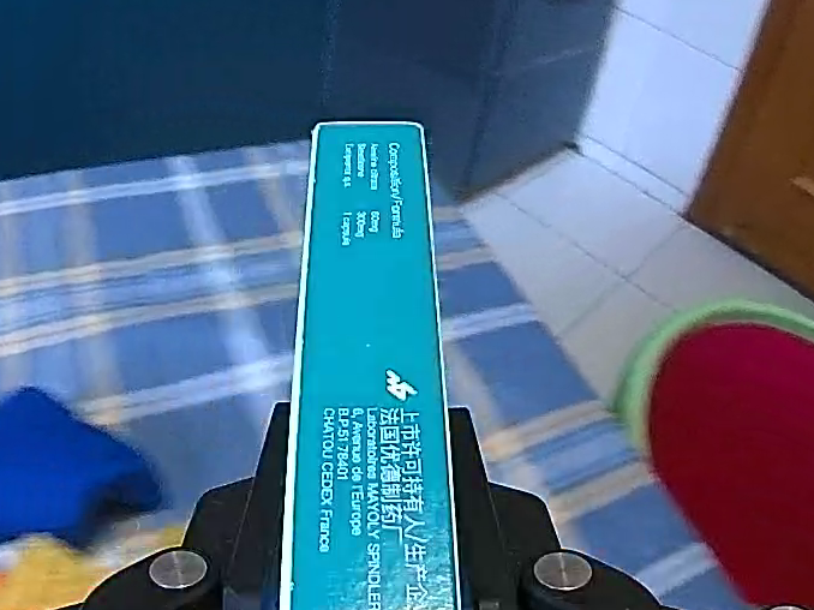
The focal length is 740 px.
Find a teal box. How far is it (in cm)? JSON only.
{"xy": [371, 581], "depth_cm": 7.1}
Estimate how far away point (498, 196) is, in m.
1.419
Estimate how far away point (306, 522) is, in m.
0.076
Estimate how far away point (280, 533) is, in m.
0.079
